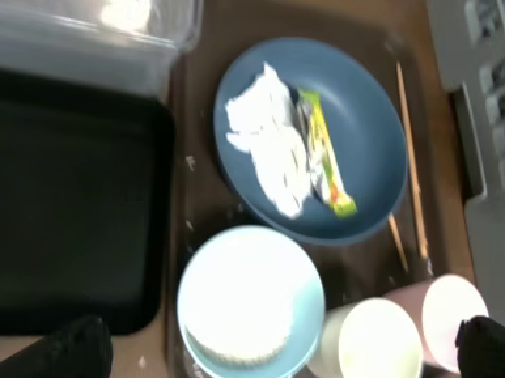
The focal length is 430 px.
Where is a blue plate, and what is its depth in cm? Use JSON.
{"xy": [315, 68], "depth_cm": 43.9}
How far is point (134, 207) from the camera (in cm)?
35.3
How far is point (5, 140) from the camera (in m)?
0.327
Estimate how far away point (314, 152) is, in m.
0.399
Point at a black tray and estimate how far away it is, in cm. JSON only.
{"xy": [16, 162], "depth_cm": 32.6}
